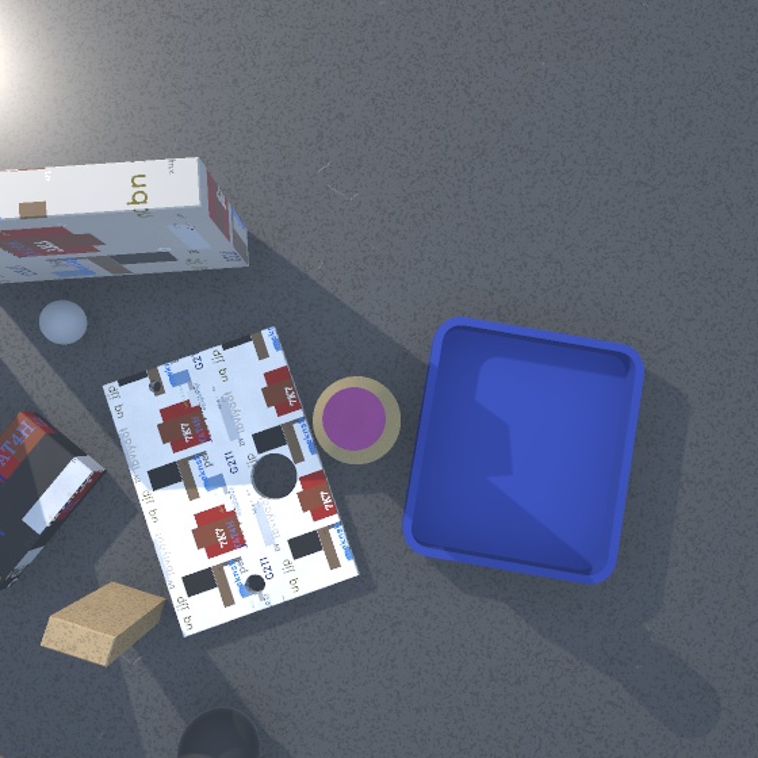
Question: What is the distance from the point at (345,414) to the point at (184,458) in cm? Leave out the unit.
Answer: 17.0

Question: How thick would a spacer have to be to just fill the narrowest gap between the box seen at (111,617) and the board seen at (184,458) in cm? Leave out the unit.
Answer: 0.6

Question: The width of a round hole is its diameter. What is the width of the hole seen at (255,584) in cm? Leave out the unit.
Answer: 1.3

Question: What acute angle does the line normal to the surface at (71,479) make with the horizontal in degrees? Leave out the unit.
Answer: 90

